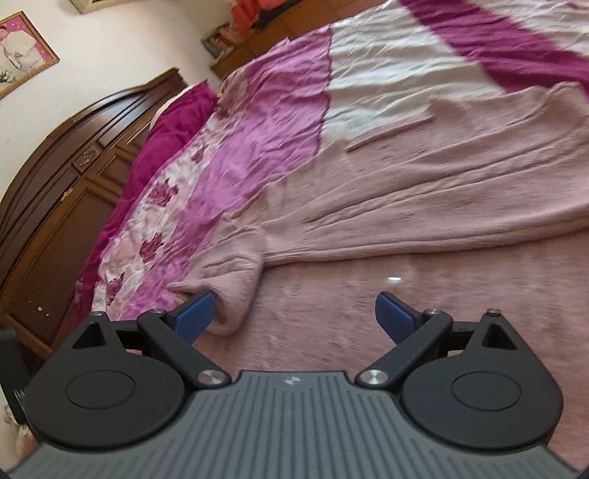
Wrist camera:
Seen from the camera, which is farther off, the cardigan at column 423, row 192 or the dark wooden headboard at column 63, row 177?
Answer:
dark wooden headboard
Compared with pixel column 127, row 332, is pixel column 157, row 46 closer to the camera? Reply YES or NO.
Answer:
NO.
In terms of distance from the camera, does pixel column 334, row 316 exceed pixel column 125, row 229? Reply YES or NO.
Answer:
NO.
